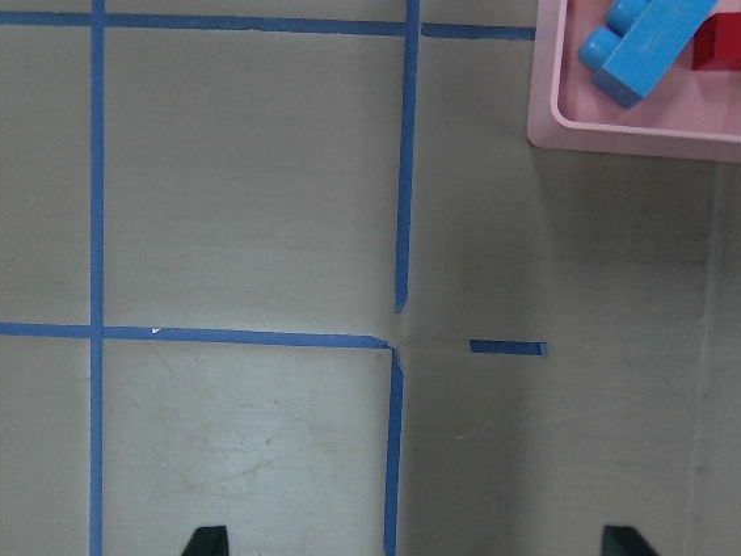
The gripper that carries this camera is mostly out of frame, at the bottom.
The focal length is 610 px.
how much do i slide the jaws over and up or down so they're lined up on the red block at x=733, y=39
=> 237 mm to the right, 220 mm up
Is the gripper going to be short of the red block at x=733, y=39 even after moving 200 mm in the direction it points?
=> yes
